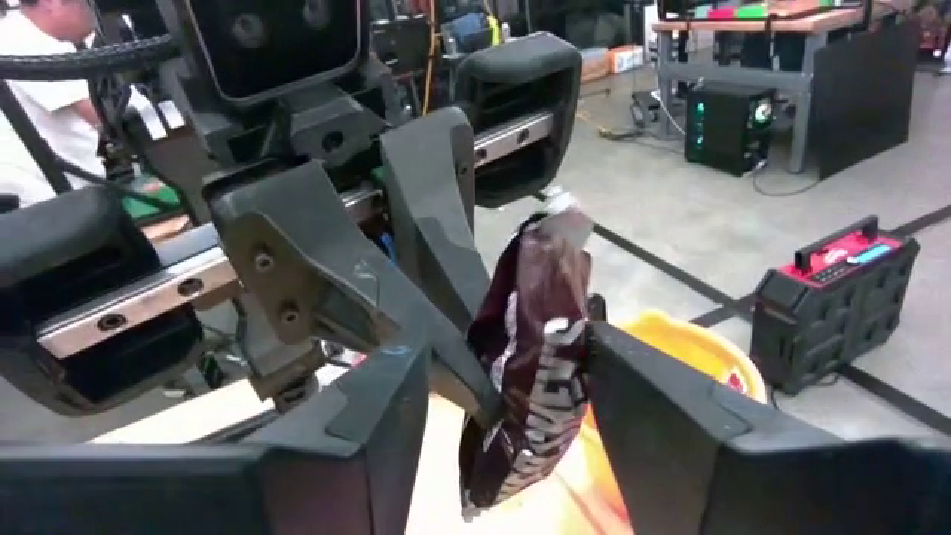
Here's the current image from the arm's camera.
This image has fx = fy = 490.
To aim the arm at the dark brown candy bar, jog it 0.0 centimeters to the right and 0.8 centimeters up.
